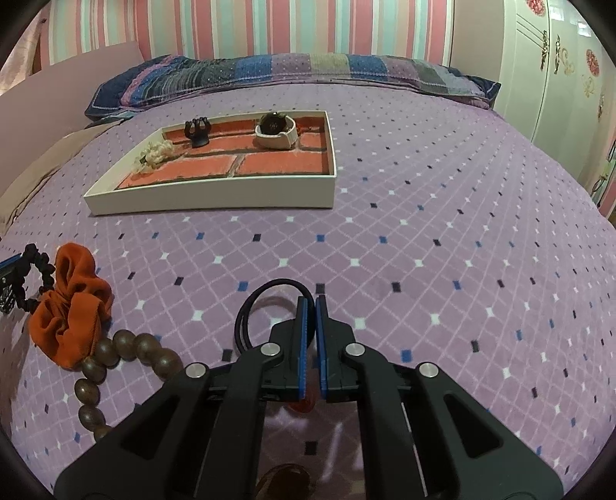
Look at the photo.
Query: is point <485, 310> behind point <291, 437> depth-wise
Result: Yes
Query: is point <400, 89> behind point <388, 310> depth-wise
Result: Yes
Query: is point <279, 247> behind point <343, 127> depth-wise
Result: No
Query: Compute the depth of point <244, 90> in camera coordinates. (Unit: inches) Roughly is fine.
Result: 31
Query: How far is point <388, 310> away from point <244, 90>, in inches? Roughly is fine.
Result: 38
